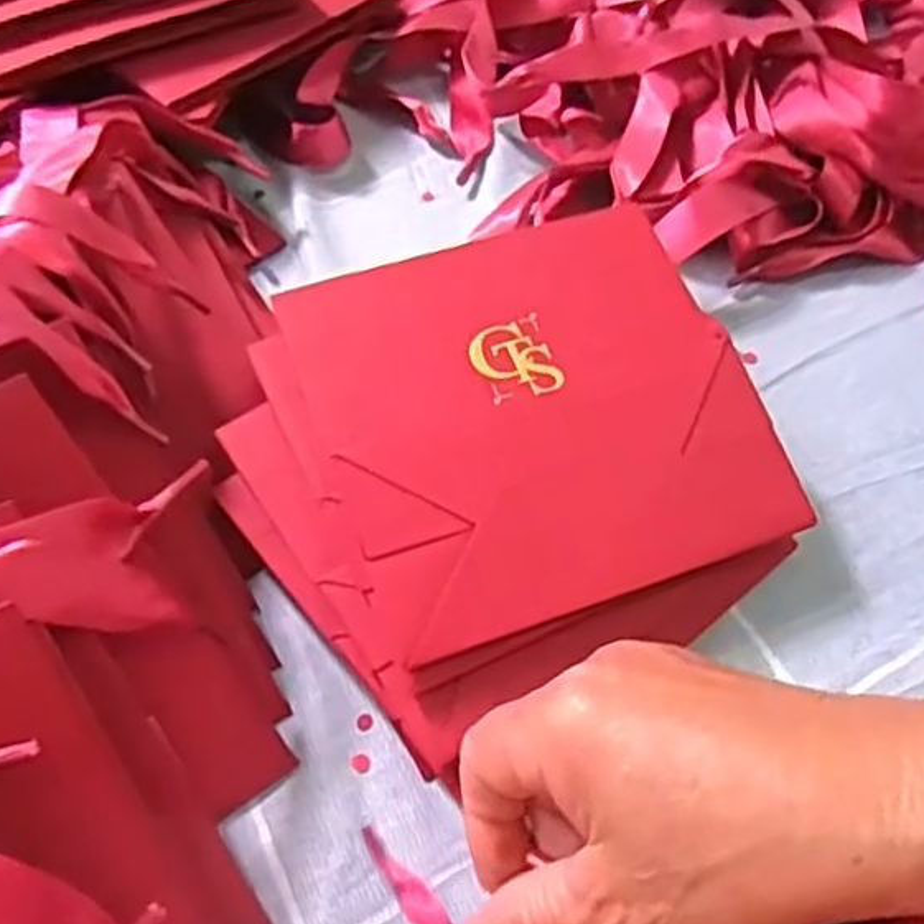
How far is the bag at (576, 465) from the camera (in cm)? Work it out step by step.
Endpoints: (334, 490), (735, 348)
Actual span ≈ 14.1 cm
Apparent span = √((735 - 334)² + (490 - 348)²) = 425 px
Focal length ≈ 1000 px
Depth = focal length × actual span / apparent span = 1000 × 14.1 / 425 = 33.2 cm
